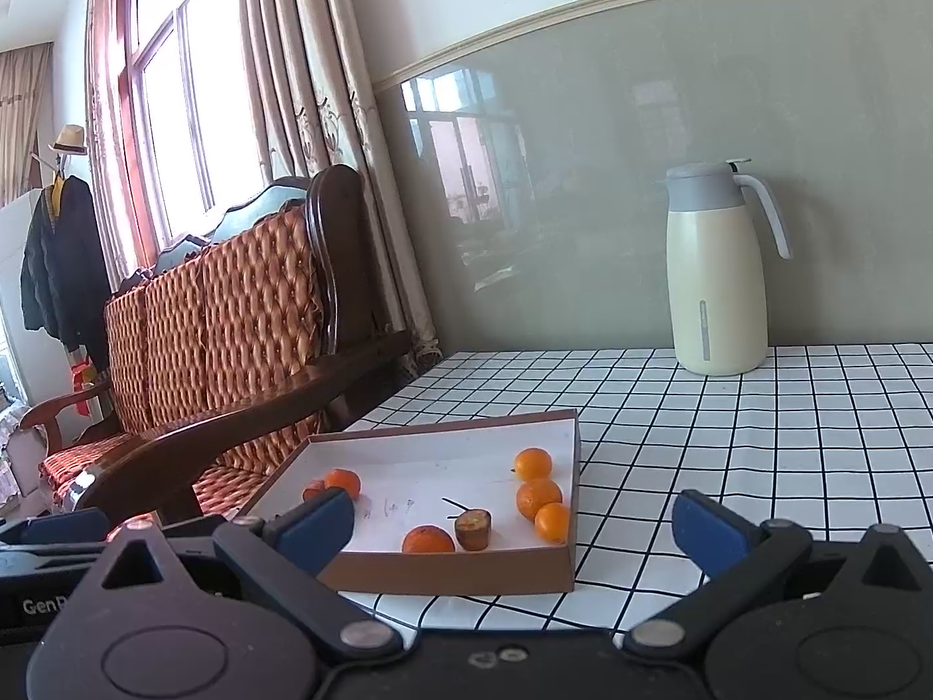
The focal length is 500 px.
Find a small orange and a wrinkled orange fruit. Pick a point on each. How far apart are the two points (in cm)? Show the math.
Small orange: at (535, 493), depth ≈ 41.5 cm
Wrinkled orange fruit: at (428, 538), depth ≈ 37.8 cm
Gap across the image ≈ 9.1 cm
Depth gap = 41.5 − 37.8 = 3.7 cm
Total distance = √(gap across the image² + depth gap²) = √(9.1² + 3.7²) = 9.8 cm
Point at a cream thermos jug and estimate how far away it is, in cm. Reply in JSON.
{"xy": [716, 283], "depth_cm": 57.5}
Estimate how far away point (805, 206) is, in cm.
59.5
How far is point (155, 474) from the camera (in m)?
0.48
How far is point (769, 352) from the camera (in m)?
0.65
